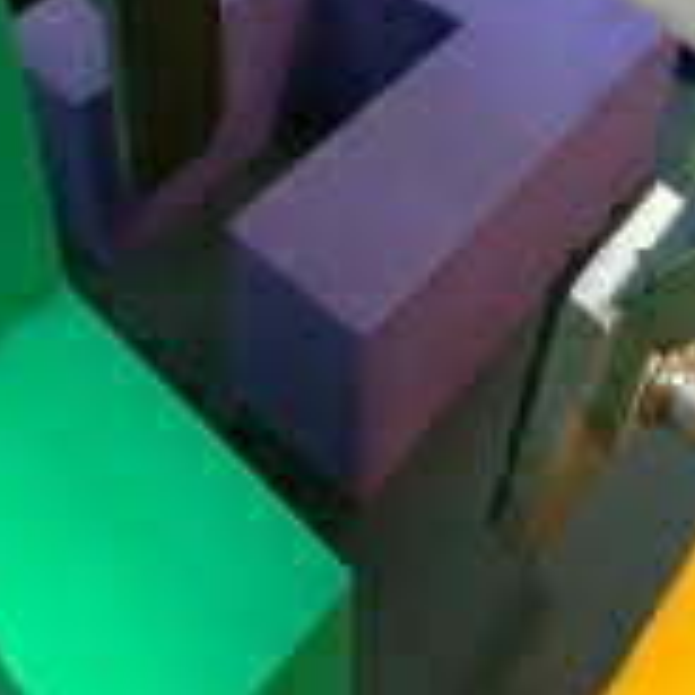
Does the point at <437, 398> lie beyond 6.9 centimetres of the camera?
[a] No
[b] Yes
-> [b]
Please report the distance between the lens and the point at <488, 2>.
[a] 28.7 centimetres
[b] 12.0 centimetres
[c] 7.8 centimetres
[d] 18.6 centimetres
-> [d]
So how far away from us is the point at <477, 539> in this picture?
[a] 9.0 centimetres
[b] 15.0 centimetres
-> [b]
Give me the depth of the point at <127, 70>.
[a] 29.2 centimetres
[b] 11.3 centimetres
[c] 18.2 centimetres
-> [c]
How far away from the viewer does the point at <443, 324> sit?
[a] 15.1 centimetres
[b] 23.1 centimetres
-> [a]
